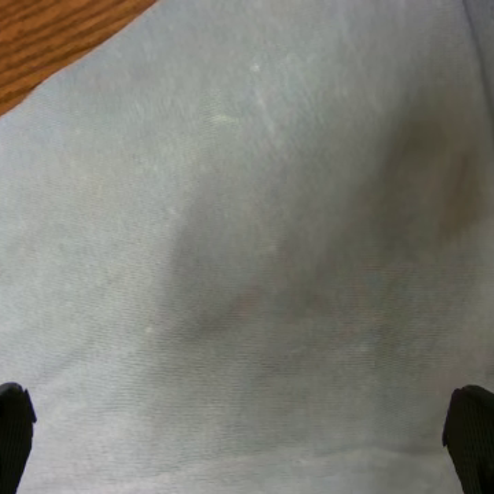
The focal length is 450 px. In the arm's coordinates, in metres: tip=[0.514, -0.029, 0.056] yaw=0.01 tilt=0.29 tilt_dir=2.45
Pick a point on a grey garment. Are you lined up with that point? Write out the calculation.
Grey garment: pixel (268, 235)
Where the gripper would land: (278, 308)
Offset right in the picture: about -0.004 m
Offset up in the picture: about 0.025 m
Picture right, in the arm's axes = (cos(yaw), sin(yaw)) = (cos(0.01), sin(0.01)) = (1.000, 0.010)
Picture up, in the arm's axes = (-sin(yaw), cos(yaw)) = (-0.010, 1.000)
Move = offset right * picture right + offset up * picture up = -0.004 * (1.000, 0.010) + 0.025 * (-0.010, 1.000) = (-0.004, 0.025) m
Target = tip + move = (0.514, -0.029) + (-0.004, 0.025) = (0.510, -0.004) m
Length of the move = sqrt((-0.004)^2 + 0.025^2) = 0.025 m
Lined up (within 0.02 m)? 0.025 >= 0.02, so no
